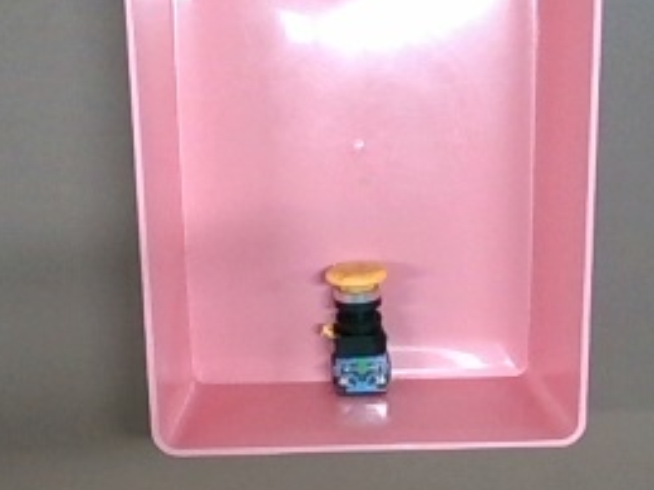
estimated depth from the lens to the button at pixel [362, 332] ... 60.8 cm
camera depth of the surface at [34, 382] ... 63.4 cm
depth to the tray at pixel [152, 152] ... 53.7 cm
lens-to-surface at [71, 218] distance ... 61.7 cm
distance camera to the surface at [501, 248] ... 62.5 cm
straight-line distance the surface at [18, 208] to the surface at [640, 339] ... 40.7 cm
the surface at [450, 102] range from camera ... 60.8 cm
